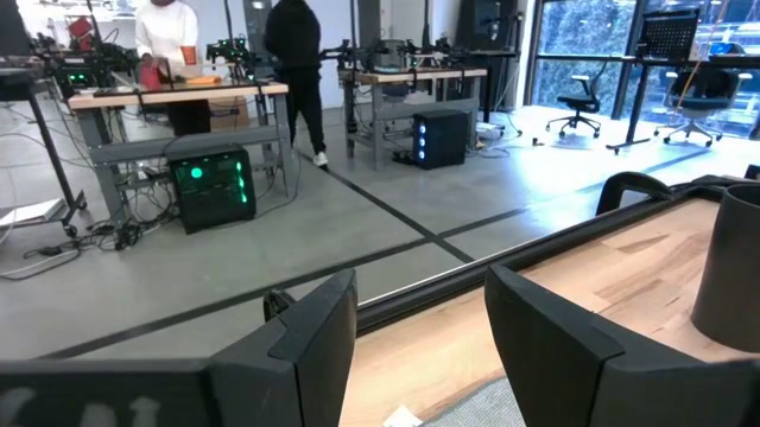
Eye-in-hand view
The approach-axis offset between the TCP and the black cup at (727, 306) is 193 millimeters.
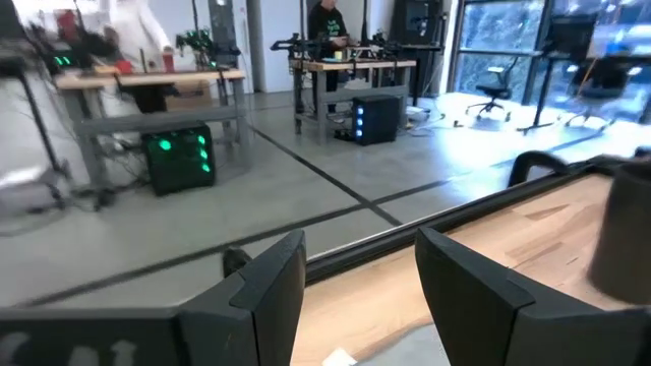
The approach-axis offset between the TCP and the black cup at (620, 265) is 191 millimeters.
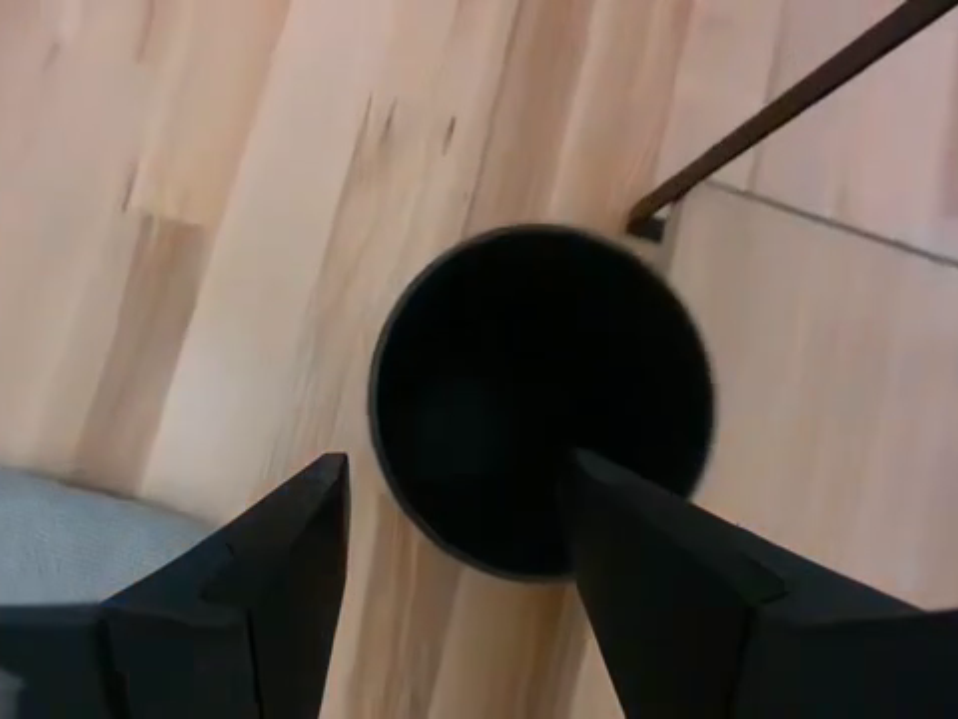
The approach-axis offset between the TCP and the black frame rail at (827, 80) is 86 millimeters.
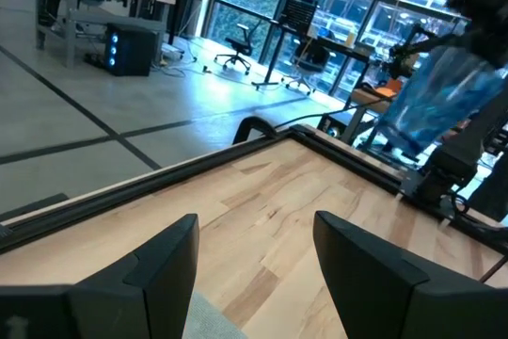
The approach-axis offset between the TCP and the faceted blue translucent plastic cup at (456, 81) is 268 millimeters.
